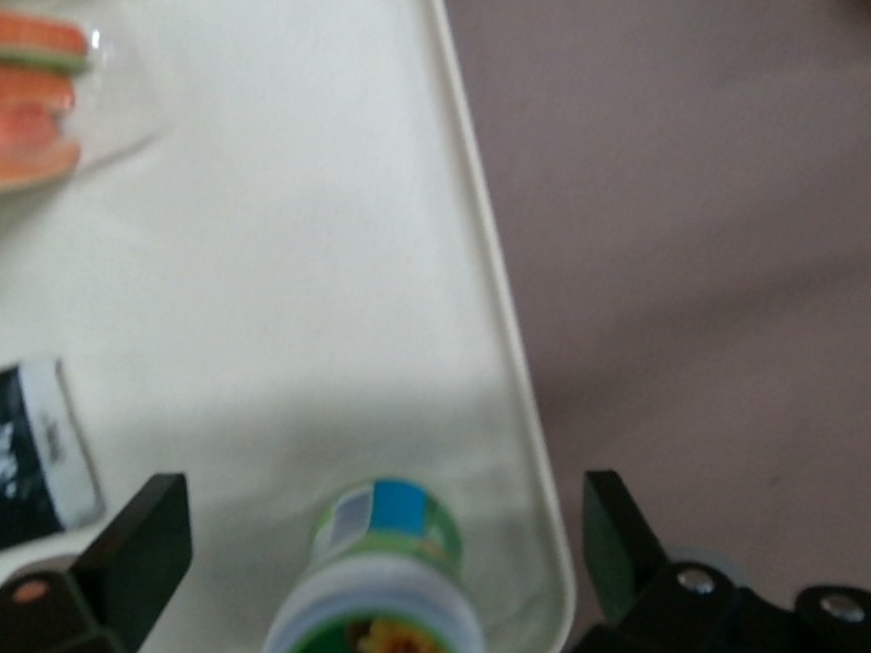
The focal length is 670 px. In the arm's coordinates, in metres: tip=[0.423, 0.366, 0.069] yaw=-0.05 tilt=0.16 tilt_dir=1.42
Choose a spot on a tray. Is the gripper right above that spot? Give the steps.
Tray: at (265, 291)
Spot straight below the gripper: (404, 410)
Offset right in the image ~ -0.047 m
Offset up in the image ~ 0.042 m
Image right, in the arm's axes = (cos(yaw), sin(yaw)) = (cos(-0.05), sin(-0.05)) = (0.999, -0.050)
Image up, in the arm's axes = (-sin(yaw), cos(yaw)) = (0.050, 0.999)
Move = offset right * image right + offset up * image up = -0.047 * (0.999, -0.050) + 0.042 * (0.050, 0.999) = (-0.045, 0.044) m
New position = tip + move = (0.423, 0.366) + (-0.045, 0.044) = (0.378, 0.410) m
Length of the move = sqrt((-0.045)**2 + 0.044**2) = 0.063 m
Lined up (within 0.02 m)? 0.063 >= 0.02, so no
